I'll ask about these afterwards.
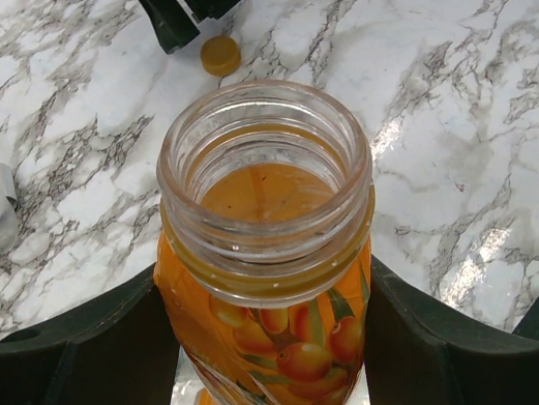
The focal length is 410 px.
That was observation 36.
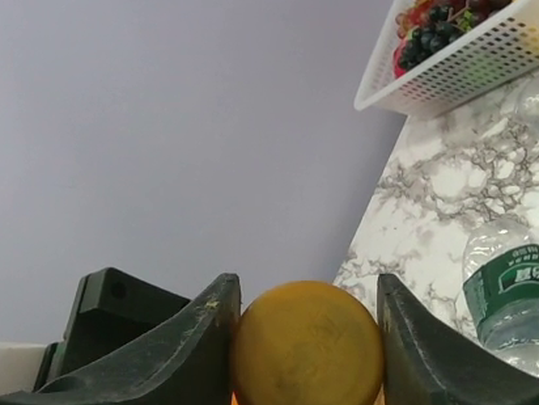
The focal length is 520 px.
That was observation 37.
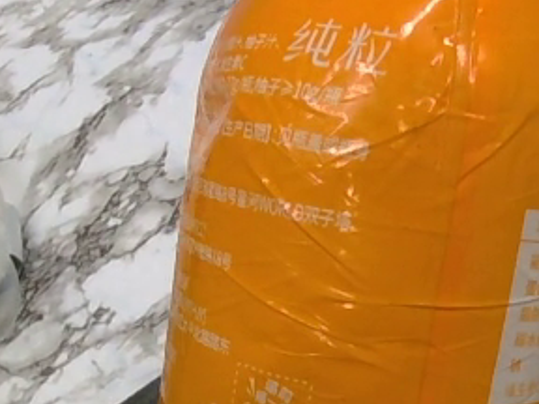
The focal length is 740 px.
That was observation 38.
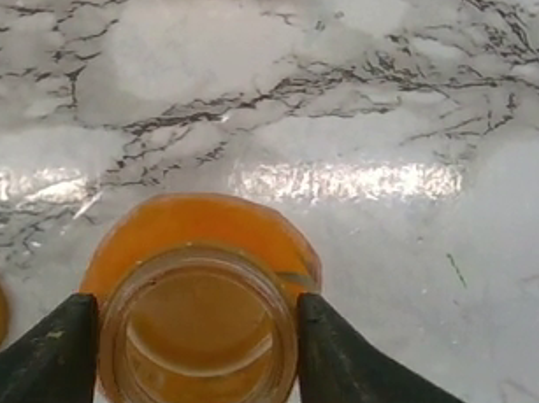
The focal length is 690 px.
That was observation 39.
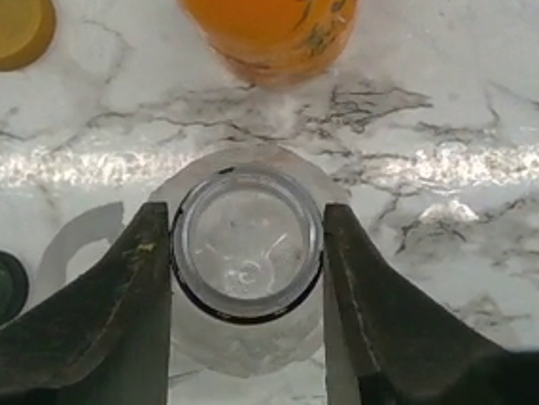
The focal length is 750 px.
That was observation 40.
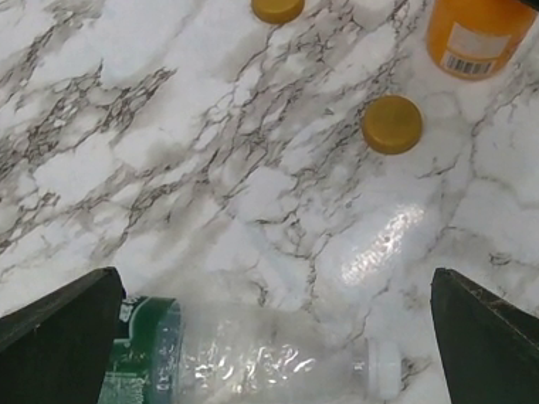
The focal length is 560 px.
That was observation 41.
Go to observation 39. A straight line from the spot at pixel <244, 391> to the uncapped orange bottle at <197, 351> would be 1.3 cm long.
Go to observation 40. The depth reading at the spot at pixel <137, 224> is 13.6 cm.
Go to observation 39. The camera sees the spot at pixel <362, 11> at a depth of 25.1 cm.
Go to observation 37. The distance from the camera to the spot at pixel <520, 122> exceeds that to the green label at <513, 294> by 17.5 cm.
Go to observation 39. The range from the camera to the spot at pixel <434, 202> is 25.0 cm.
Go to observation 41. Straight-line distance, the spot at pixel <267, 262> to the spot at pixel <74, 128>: 17.2 cm.
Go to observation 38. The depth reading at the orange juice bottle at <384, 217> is 8.8 cm.
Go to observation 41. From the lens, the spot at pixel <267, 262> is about 35.8 cm away.
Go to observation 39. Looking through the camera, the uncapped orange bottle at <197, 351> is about 14.4 cm away.
